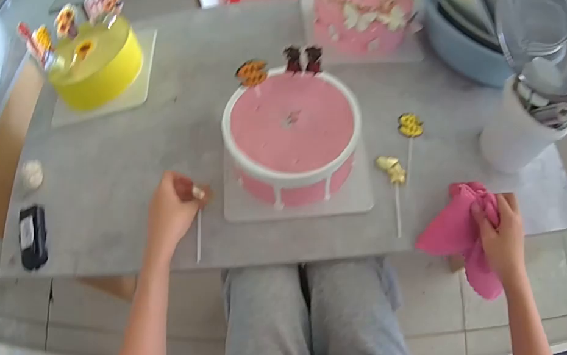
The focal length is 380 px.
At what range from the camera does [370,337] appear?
463mm

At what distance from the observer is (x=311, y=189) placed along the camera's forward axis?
1.705ft

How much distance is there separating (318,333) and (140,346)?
0.857ft

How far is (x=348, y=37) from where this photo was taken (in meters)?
0.595

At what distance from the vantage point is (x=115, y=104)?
628 mm

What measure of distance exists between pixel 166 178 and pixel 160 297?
0.162 metres

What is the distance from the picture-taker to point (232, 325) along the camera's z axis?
49.5cm

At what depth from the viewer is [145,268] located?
406 mm

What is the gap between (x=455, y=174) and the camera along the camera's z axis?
1.749 ft

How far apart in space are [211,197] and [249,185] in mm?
57

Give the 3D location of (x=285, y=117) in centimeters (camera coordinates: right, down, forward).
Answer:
(0.2, -7.8, 48.4)

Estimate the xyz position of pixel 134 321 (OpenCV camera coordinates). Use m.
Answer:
(-0.166, 0.154, 0.367)

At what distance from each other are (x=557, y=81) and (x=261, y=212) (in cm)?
45.1

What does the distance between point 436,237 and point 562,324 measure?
2.595 ft

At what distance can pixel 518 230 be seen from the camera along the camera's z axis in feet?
1.361

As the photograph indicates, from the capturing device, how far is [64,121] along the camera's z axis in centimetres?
63.0

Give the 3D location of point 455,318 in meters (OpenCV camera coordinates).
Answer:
(0.455, 0.367, 0.869)

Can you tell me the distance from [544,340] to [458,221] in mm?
200
